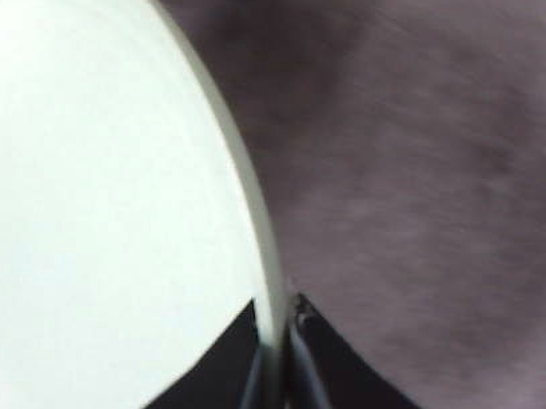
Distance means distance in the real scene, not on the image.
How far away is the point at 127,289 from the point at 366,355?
0.097 m

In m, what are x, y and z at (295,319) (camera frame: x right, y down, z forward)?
(0.004, 0.023, 0.118)

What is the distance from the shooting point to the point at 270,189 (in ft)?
0.822

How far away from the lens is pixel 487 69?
22.2 cm

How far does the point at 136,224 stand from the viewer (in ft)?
0.536

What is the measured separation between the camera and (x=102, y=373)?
17.9cm

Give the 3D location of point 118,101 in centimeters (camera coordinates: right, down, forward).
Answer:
(-4.1, -2.7, 16.0)

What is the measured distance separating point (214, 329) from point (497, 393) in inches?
4.49

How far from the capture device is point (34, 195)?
188 mm

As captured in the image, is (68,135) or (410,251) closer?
(68,135)

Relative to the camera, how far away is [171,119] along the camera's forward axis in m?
0.150

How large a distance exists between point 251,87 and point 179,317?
0.430 feet

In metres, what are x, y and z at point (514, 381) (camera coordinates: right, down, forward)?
(0.083, 0.061, 0.207)

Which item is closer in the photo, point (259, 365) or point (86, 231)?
point (259, 365)

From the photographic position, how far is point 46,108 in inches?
6.99

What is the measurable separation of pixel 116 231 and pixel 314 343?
82mm

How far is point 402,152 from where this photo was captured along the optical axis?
0.229 m

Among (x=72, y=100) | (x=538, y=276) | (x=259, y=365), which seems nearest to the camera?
(x=259, y=365)

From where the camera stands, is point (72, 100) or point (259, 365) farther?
point (72, 100)

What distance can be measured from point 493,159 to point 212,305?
0.405 feet

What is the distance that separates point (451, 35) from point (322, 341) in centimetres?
16.2

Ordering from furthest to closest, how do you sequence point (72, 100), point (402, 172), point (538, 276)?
point (402, 172), point (538, 276), point (72, 100)

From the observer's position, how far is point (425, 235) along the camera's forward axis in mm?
222
